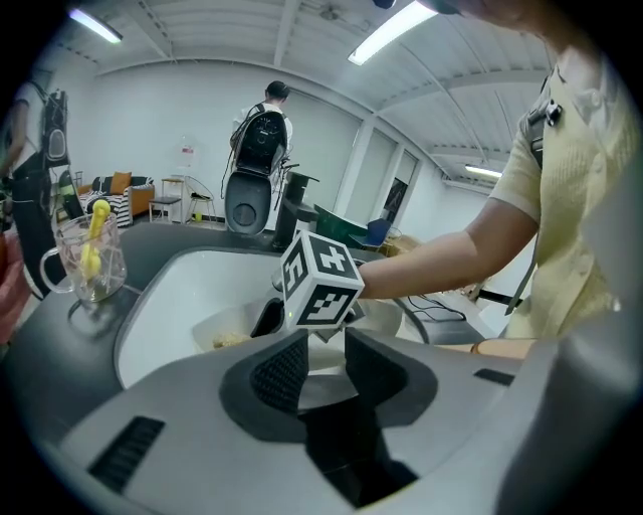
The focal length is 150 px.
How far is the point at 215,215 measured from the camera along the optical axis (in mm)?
2225

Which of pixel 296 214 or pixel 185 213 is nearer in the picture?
pixel 296 214

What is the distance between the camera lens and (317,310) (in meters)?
0.14

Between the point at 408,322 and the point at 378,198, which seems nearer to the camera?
the point at 408,322

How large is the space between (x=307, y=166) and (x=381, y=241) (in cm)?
189.4

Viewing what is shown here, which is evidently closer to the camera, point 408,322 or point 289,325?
point 289,325

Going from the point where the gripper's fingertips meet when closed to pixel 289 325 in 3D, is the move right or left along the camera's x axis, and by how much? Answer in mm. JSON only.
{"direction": "left", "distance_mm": 41}

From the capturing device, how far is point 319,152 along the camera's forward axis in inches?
98.84

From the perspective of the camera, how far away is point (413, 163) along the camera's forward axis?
3.18 m

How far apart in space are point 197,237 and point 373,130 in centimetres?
360.4

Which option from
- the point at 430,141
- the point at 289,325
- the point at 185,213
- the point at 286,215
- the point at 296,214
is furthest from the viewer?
the point at 430,141

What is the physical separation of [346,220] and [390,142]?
7.502ft

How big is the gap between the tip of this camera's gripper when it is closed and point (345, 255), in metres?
0.08

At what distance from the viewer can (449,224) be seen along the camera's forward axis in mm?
3755

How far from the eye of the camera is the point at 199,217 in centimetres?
208.0

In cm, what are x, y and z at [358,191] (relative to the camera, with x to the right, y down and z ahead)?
(71.3, -137.5, 307.3)

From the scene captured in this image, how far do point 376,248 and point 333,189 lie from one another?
1522 millimetres

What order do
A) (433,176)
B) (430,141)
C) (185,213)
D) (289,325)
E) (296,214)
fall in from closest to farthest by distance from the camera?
1. (289,325)
2. (296,214)
3. (185,213)
4. (430,141)
5. (433,176)

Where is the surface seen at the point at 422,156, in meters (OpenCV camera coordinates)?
(2.434, -2.482, 3.006)

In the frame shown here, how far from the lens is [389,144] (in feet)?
9.05

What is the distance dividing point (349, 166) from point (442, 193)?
335.1 cm

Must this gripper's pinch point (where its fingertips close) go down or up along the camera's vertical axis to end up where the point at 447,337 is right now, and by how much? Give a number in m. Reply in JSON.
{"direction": "down", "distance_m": 0.115}

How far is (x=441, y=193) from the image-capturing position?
380.1 centimetres

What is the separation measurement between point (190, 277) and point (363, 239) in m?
2.24

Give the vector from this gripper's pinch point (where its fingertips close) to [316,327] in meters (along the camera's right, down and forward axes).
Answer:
(-0.016, 0.023, 0.042)

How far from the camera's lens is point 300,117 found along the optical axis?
208.3 centimetres

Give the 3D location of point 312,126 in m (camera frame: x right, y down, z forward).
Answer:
(-0.214, -2.321, 2.230)
